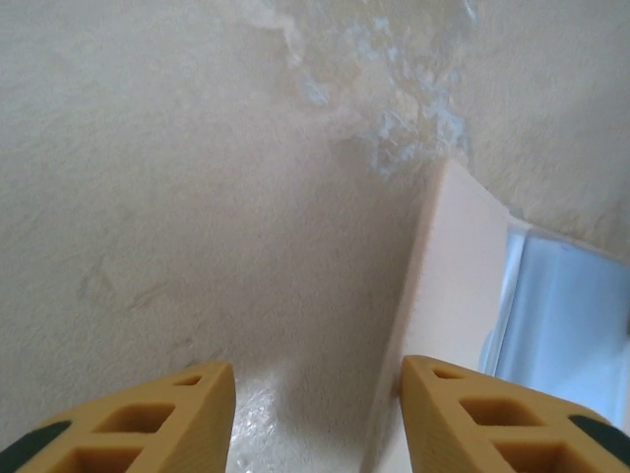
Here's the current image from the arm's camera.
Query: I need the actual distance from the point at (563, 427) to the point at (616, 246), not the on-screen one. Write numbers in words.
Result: Six inches
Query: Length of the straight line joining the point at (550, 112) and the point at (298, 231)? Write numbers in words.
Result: Five inches
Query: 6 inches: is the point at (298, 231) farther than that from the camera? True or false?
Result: False
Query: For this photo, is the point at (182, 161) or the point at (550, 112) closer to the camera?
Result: The point at (182, 161)
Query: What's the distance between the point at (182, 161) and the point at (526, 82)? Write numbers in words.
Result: Five inches
